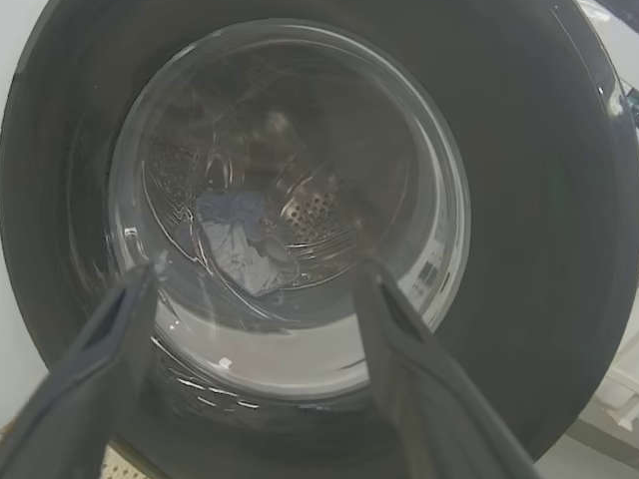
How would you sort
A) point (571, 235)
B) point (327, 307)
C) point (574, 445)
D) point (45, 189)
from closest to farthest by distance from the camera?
point (571, 235), point (45, 189), point (327, 307), point (574, 445)

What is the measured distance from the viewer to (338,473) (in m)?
0.374

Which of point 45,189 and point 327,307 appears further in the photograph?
point 327,307

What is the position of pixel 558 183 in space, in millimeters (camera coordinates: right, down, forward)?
(138, -33, 296)

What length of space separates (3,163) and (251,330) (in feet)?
0.907

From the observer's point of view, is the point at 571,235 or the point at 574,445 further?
the point at 574,445

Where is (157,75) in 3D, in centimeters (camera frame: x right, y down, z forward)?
(-13.3, -13.4, 38.0)

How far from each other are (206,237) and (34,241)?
0.180 m

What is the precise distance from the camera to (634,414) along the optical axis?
1.561 metres

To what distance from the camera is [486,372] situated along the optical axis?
1.145 ft

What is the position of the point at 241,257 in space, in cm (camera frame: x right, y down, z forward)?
(-8.8, 2.1, 54.7)

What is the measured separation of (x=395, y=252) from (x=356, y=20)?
0.743 ft

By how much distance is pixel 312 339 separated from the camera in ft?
1.642

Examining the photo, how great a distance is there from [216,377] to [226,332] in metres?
0.076

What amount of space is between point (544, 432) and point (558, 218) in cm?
14.0

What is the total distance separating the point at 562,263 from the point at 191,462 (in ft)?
0.991

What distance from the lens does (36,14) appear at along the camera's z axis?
1.172 ft

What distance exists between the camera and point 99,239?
423 millimetres

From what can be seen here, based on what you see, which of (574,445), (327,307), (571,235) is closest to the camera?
(571,235)

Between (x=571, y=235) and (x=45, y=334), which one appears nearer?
(x=571, y=235)

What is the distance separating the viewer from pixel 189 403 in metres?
0.401

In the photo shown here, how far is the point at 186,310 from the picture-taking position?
18.74 inches

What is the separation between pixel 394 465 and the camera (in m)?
0.364
